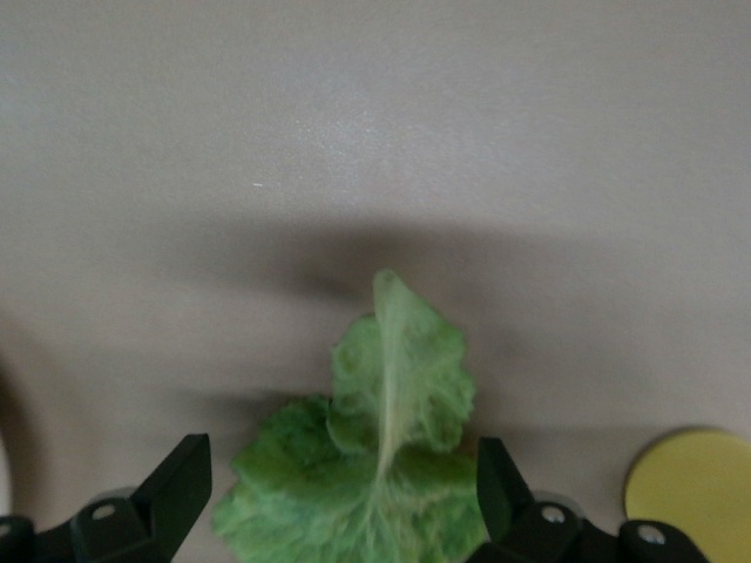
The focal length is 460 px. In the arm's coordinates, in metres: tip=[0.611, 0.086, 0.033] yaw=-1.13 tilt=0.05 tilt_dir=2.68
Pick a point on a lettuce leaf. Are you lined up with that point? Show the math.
Lettuce leaf: pixel (376, 469)
Spot straight below the gripper: (353, 421)
Gap right in the picture ~ 0.009 m
Gap up in the picture ~ -0.021 m
Picture right, in the arm's axes = (cos(yaw), sin(yaw)) = (cos(-1.13), sin(-1.13)) = (0.427, -0.904)
Picture up, in the arm's axes = (-sin(yaw), cos(yaw)) = (0.904, 0.427)
Move = gap right * picture right + gap up * picture up = 0.009 * (0.427, -0.904) + (-0.021) * (0.904, 0.427) = (-0.015, -0.017) m
Goal = tip + move = (0.611, 0.086) + (-0.015, -0.017) = (0.596, 0.069) m
Length of the move = sqrt((-0.015)**2 + (-0.017)**2) = 0.023 m
Lined up (within 0.02 m)? 0.023 >= 0.02, so no
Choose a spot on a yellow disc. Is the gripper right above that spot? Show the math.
Yellow disc: pixel (687, 481)
Spot straight below the gripper: (353, 421)
Gap right in the picture ~ 0.144 m
Gap up in the picture ~ -0.034 m
Picture right, in the arm's axes = (cos(yaw), sin(yaw)) = (cos(-1.13), sin(-1.13)) = (0.427, -0.904)
Picture up, in the arm's axes = (-sin(yaw), cos(yaw)) = (0.904, 0.427)
Move = gap right * picture right + gap up * picture up = 0.144 * (0.427, -0.904) + (-0.034) * (0.904, 0.427) = (0.031, -0.145) m
Goal = tip + move = (0.611, 0.086) + (0.031, -0.145) = (0.642, -0.059) m
Length of the move = sqrt(0.031**2 + (-0.145)**2) = 0.148 m
Lined up (within 0.02 m)? 0.148 >= 0.02, so no
